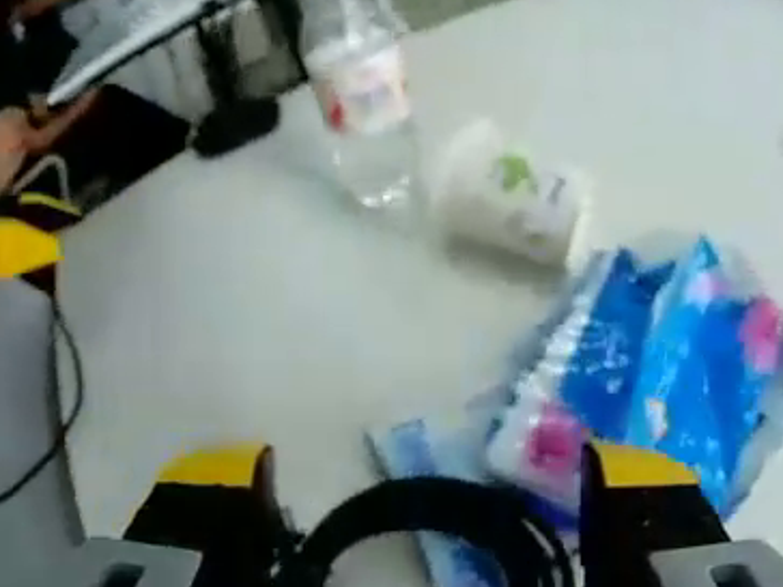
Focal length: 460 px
true length of the paper cup @ (493, 192) - 83 millimeters
gripper opening for the paper cup @ (493, 192) - 53 millimeters
the paper cup @ (493, 192) range from camera - 232 millimeters
